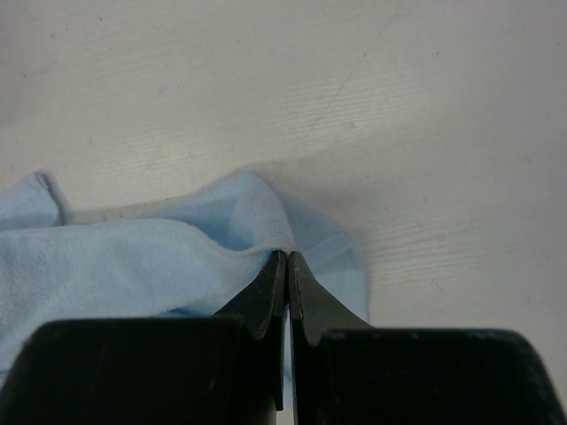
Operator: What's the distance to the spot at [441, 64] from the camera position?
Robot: 0.238 meters
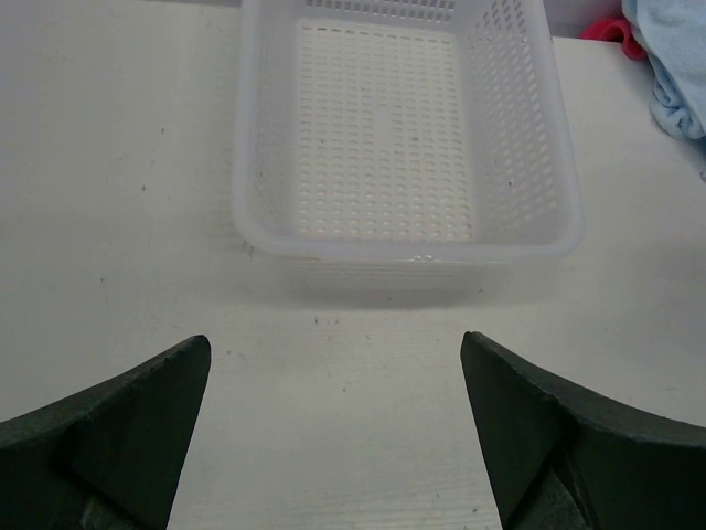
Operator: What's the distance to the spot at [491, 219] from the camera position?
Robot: 0.415 meters
